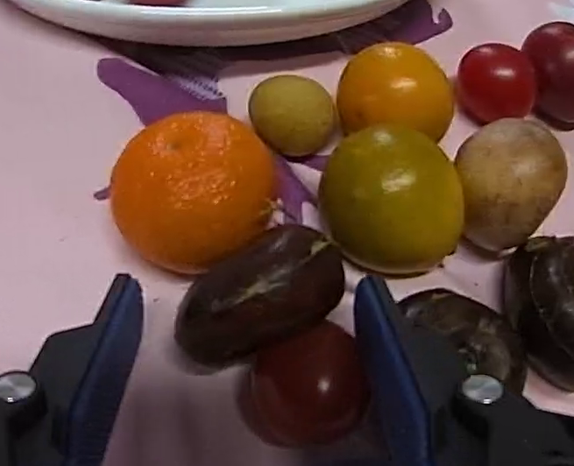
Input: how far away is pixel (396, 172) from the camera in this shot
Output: 13.6 cm.
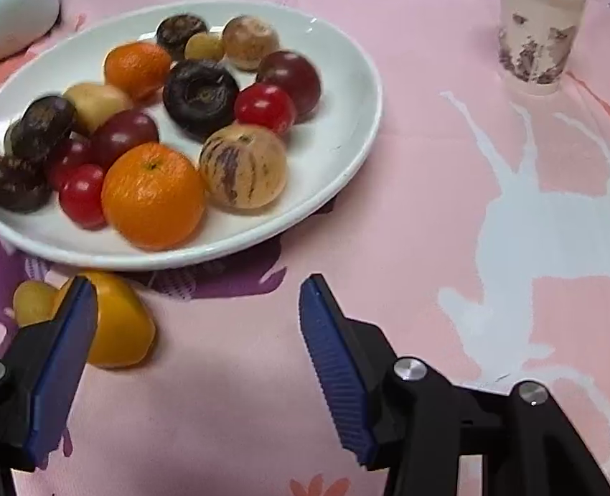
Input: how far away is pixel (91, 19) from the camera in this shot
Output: 34.5 cm.
